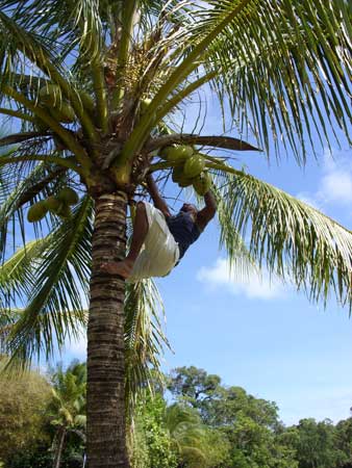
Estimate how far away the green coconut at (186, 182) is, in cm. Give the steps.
Endpoints: (179, 180), (191, 185)
Actual span ≈ 11.1 cm
Apparent span = sqrt((191 - 179)^2 + (185 - 180)^2) = 13 px
Focal length ≈ 550 px
Distance from the camera = focal length * actual span / apparent span = 550 * 11.1 / 13 = 469.6 cm
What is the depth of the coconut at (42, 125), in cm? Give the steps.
Endpoints: (34, 117), (47, 132)
Actual span ≈ 16.4 cm
Apparent span = sqrt((47 - 34)^2 + (132 - 117)^2) = 20 px
Distance from the camera = focal length * actual span / apparent span = 550 * 16.4 / 20 = 451.0 cm
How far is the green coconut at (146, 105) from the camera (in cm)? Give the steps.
Endpoints: (148, 98), (142, 111)
Actual span ≈ 12.5 cm
Apparent span = sqrt((148 - 142)^2 + (111 - 98)^2) = 14 px
Distance from the camera = focal length * actual span / apparent span = 550 * 12.5 / 14 = 491.1 cm
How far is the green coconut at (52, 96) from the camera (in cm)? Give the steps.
Endpoints: (50, 83), (50, 106)
Actual span ≈ 18.5 cm
Apparent span = 106 - 83 = 23 px
Distance from the camera = focal length * actual span / apparent span = 550 * 18.5 / 23 = 442.4 cm
